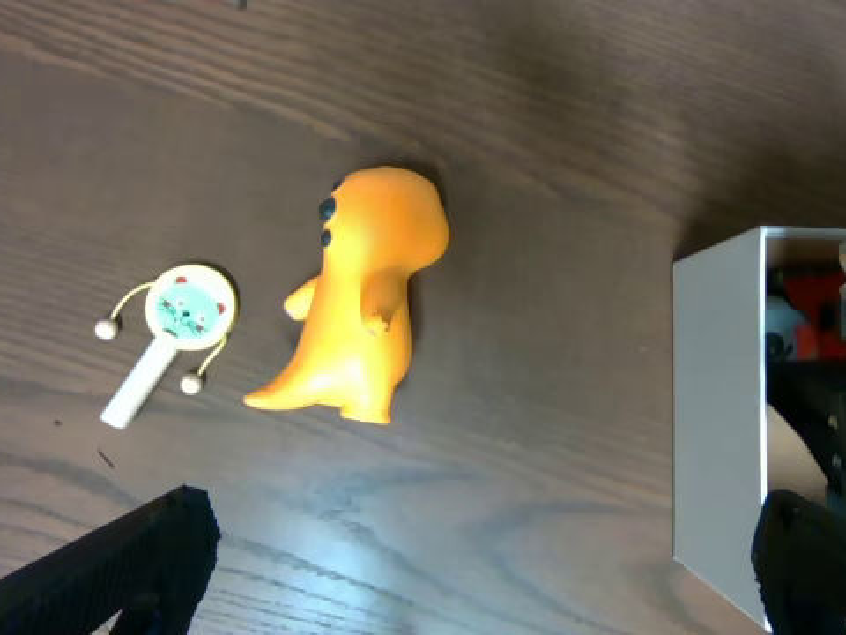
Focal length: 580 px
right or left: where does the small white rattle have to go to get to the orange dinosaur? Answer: right
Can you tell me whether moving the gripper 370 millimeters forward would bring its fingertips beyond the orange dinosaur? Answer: yep
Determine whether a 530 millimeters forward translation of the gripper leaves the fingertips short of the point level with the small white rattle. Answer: nope
